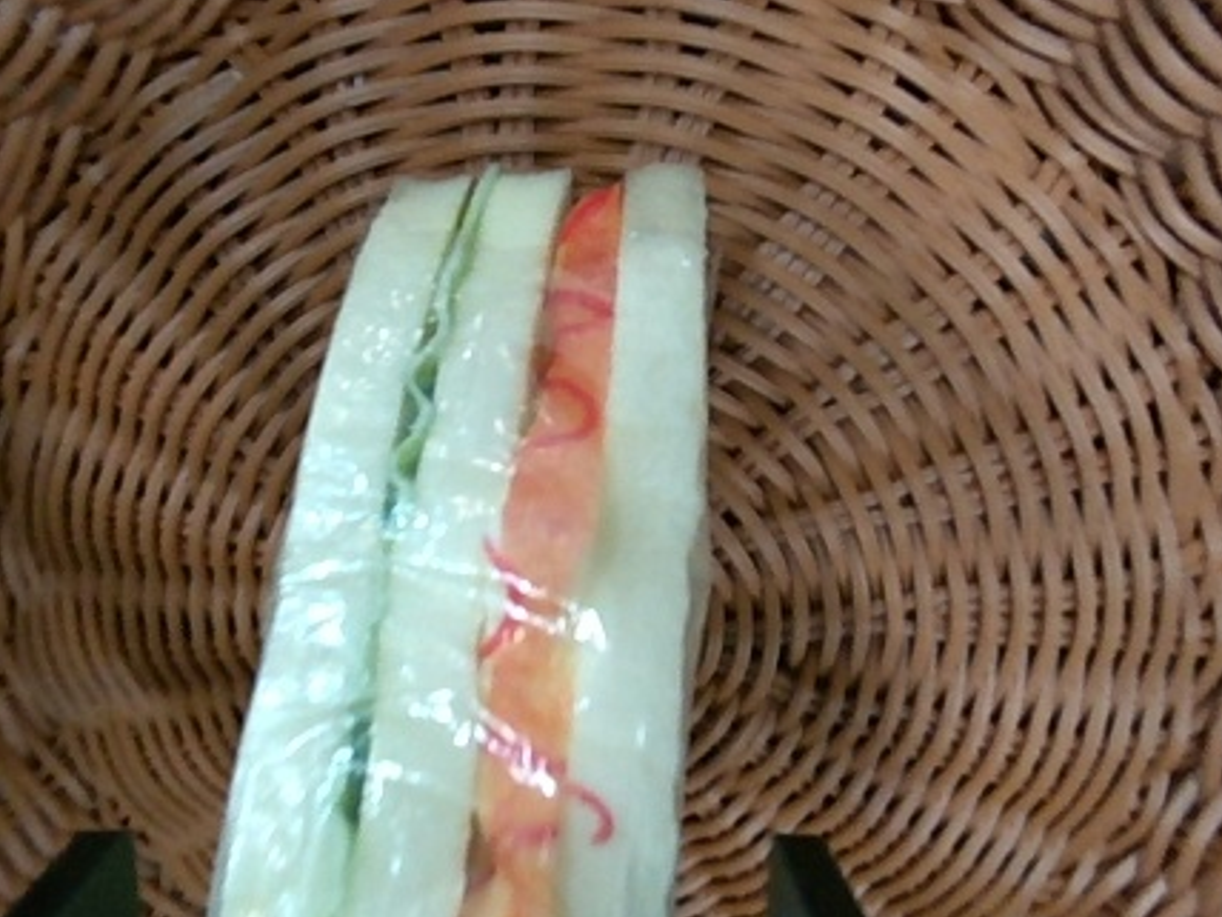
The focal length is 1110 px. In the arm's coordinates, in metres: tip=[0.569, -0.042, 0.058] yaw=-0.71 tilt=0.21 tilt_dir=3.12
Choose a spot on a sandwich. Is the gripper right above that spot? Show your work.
Sandwich: pixel (481, 741)
Going straight down, the gripper lands at: (516, 709)
Gap right in the picture ≈ 0.011 m, ignoring height (the point only appears left of the landing spot because of the viewpoint)
Gap up in the picture ≈ 0.038 m, ignoring height (the point only appears below the landing spot because of the viewpoint)
Picture right, in the arm's axes = (cos(yaw), sin(yaw)) = (cos(-0.71), sin(-0.71)) = (0.758, -0.652)
Picture up, in the arm's axes = (-sin(yaw), cos(yaw)) = (0.652, 0.758)
Move = gap right · picture right + gap up · picture up = 0.011 · (0.758, -0.652) + 0.038 · (0.652, 0.758) = (0.033, 0.022) m
Target = tip + move = (0.569, -0.042) + (0.033, 0.022) = (0.602, -0.020) m
Length of the move = √(0.033² + 0.022²) = 0.040 m
Lined up (within 0.02 m)? 0.040 ≥ 0.02, so no
